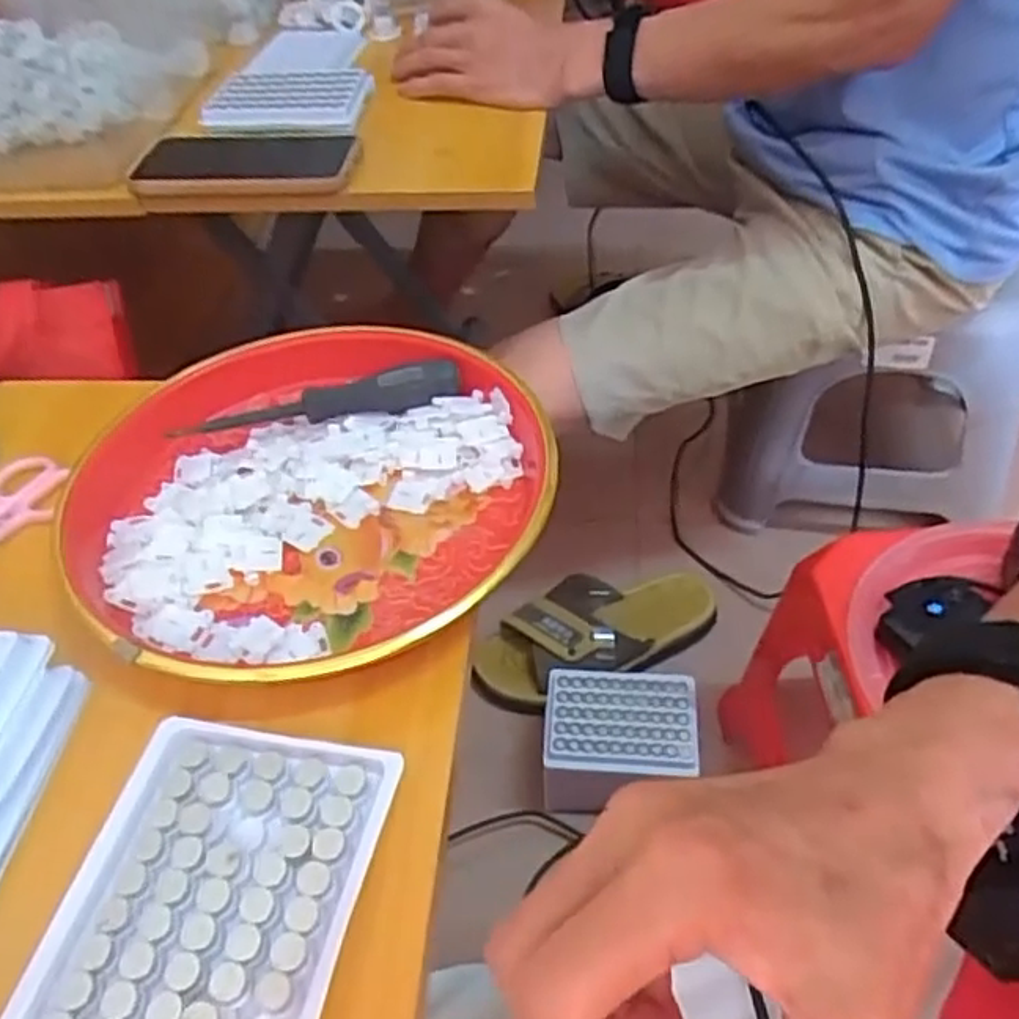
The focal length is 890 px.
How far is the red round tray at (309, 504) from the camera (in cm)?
41.4
